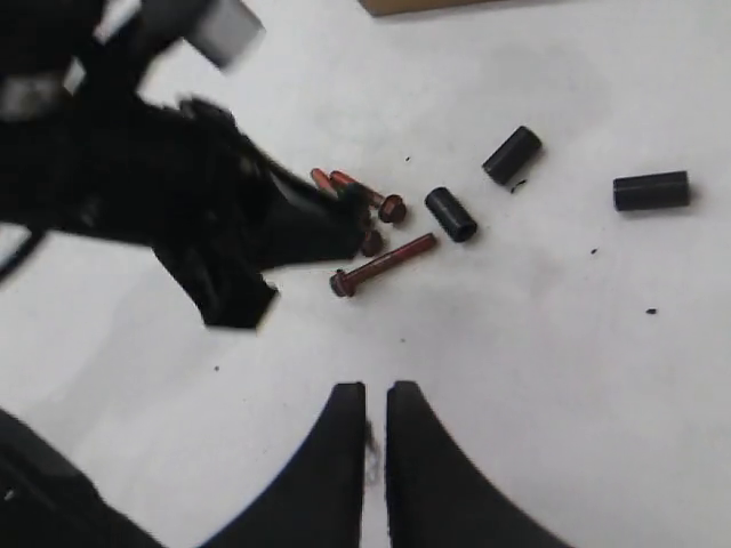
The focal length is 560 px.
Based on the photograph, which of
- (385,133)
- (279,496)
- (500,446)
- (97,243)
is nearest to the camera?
(279,496)

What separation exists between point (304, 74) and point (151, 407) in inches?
11.54

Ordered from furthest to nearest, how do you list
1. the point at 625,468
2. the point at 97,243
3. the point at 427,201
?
the point at 97,243 → the point at 427,201 → the point at 625,468

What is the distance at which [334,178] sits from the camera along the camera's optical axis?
407 millimetres

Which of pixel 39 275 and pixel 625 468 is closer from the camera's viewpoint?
pixel 625 468

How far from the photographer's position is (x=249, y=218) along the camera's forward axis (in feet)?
0.769

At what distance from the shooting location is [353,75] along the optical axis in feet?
1.463

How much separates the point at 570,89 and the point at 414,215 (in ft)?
0.405

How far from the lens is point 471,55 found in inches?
15.61

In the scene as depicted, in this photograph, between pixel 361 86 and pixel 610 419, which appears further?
pixel 361 86

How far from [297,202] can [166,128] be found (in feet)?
0.190

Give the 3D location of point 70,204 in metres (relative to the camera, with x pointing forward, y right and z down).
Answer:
(0.200, -0.107, -0.016)

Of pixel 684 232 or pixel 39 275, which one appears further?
pixel 39 275

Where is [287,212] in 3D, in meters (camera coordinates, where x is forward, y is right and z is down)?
(0.235, -0.036, -0.015)

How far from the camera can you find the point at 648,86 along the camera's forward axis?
0.325 metres

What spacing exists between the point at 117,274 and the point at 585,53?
0.418m

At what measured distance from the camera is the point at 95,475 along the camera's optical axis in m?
0.434

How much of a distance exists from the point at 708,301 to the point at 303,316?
239 millimetres

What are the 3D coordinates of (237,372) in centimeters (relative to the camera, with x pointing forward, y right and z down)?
(39.7, -9.6, 8.7)

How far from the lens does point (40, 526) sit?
441 mm

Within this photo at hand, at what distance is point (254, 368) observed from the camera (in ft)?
1.284

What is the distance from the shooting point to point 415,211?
0.371m

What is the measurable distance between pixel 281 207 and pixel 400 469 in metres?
0.168
